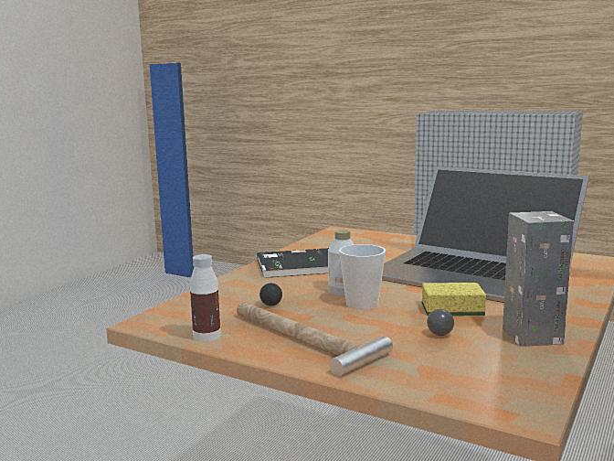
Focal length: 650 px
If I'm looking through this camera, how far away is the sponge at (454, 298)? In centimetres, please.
112.6 cm
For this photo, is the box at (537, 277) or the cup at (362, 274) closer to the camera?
the box
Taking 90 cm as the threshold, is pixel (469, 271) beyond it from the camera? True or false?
true
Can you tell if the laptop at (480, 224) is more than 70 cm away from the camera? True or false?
true
